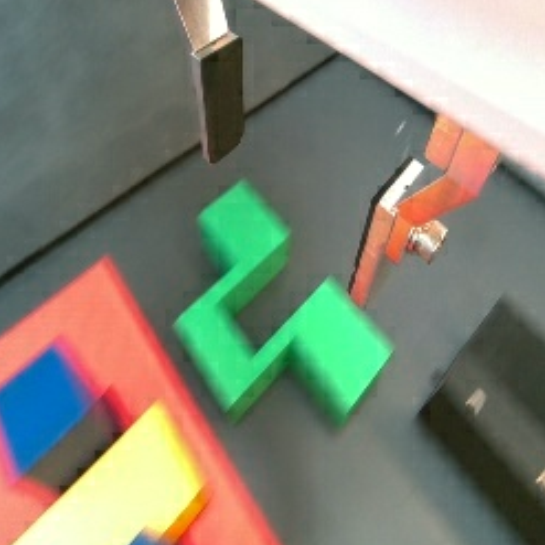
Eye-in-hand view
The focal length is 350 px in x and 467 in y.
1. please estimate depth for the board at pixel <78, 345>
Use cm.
approx. 19.9 centimetres
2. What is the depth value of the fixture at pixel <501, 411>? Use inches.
approx. 9.6 inches
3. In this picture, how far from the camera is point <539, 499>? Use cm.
approx. 18.5 centimetres
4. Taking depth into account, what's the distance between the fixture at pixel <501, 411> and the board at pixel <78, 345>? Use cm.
approx. 28.2 centimetres
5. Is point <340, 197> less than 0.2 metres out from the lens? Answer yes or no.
no
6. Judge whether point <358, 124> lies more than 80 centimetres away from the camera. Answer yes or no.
no
